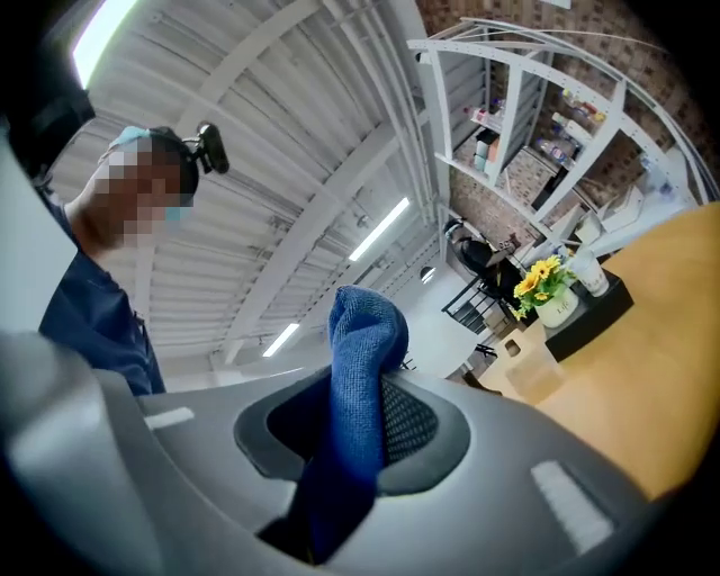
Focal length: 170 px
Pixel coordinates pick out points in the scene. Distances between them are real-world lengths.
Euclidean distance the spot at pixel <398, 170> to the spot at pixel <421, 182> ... 1.4ft
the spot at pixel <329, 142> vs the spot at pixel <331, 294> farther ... the spot at pixel <331, 294>
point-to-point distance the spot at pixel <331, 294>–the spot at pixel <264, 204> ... 8.2ft
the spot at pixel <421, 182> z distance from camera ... 7.7ft
